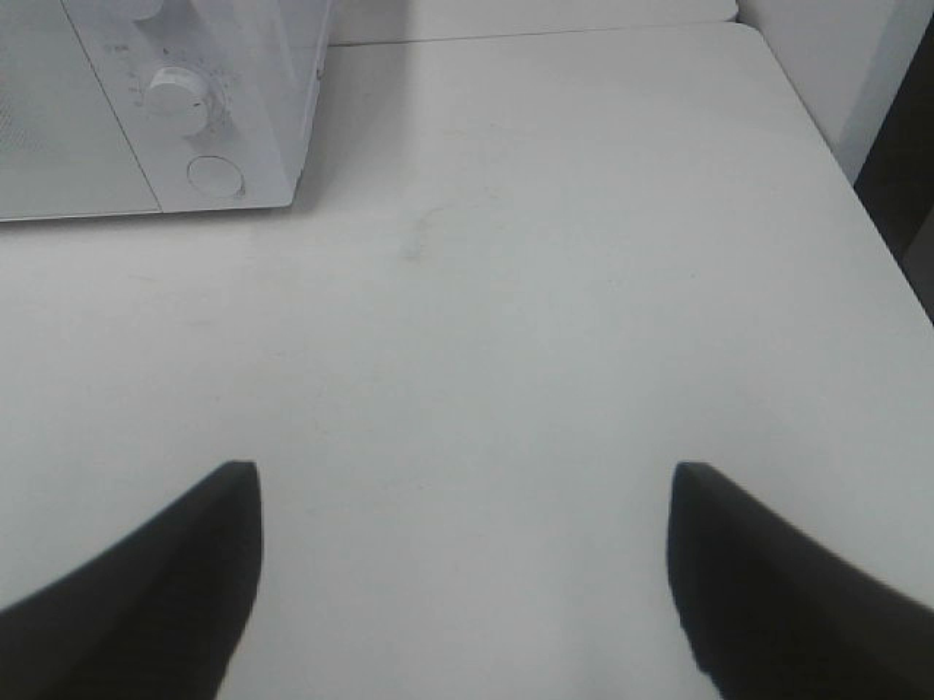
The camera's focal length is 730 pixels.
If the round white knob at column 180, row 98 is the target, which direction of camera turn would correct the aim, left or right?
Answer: left
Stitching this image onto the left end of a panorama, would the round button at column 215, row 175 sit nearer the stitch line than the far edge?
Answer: no
